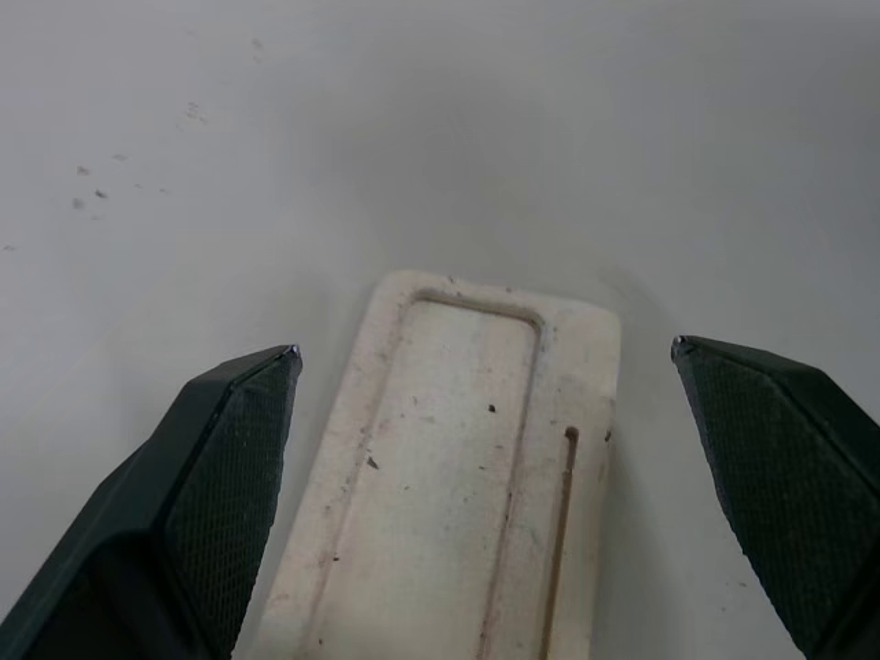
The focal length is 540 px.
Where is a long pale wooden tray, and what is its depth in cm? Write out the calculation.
Pixel: (444, 542)
Edges: (315, 463), (602, 492)
Span in pixels = sqrt((602 - 315)**2 + (492 - 463)**2) = 288 px
Physical span ~ 6.7 cm
Distance from the camera = focal length * physical span / span in pixels = 540 * 6.7 / 288 = 12.6 cm
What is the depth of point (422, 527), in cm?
12.1
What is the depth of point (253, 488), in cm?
7.6
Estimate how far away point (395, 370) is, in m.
0.138
